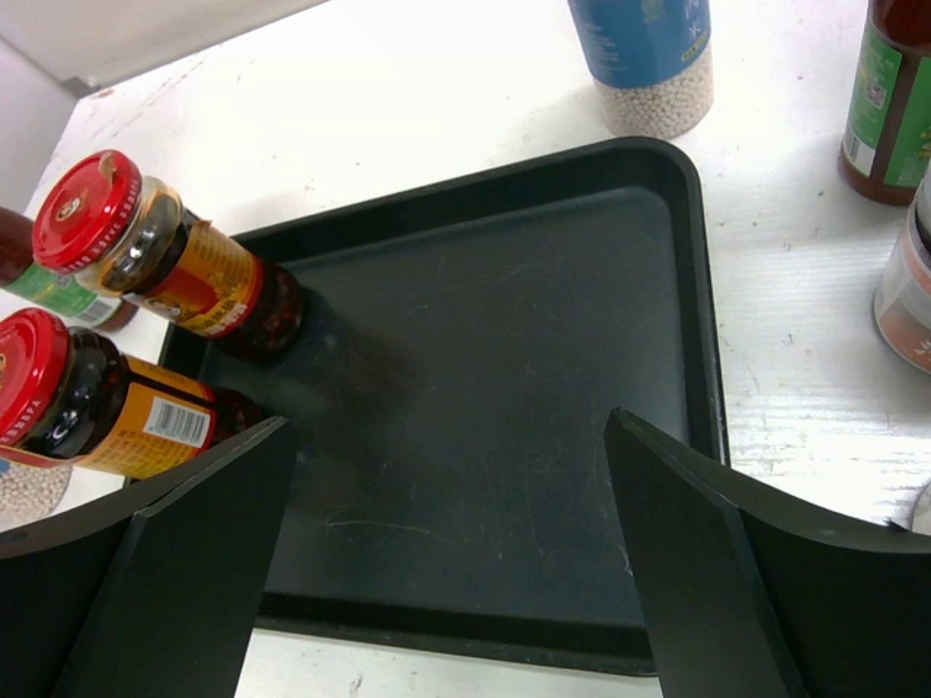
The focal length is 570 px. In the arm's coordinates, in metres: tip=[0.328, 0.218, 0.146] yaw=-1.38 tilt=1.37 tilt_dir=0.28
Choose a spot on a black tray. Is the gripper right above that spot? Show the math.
Black tray: at (509, 304)
Where the gripper would land: (582, 514)
Gap right in the image ≈ -0.026 m
Gap up in the image ≈ 0.112 m
Image right, in the arm's axes = (cos(yaw), sin(yaw)) = (cos(-1.38), sin(-1.38)) = (0.190, -0.982)
Image up, in the arm's axes = (-sin(yaw), cos(yaw)) = (0.982, 0.190)
Move = gap right × image right + gap up × image up = -0.026 × (0.190, -0.982) + 0.112 × (0.982, 0.190) = (0.105, 0.047) m
Goal = tip + move = (0.328, 0.218) + (0.105, 0.047) = (0.433, 0.265) m
Length of the move = √(0.105² + 0.047²) = 0.115 m
Lined up (within 0.02 m)? 0.115 ≥ 0.02, so no
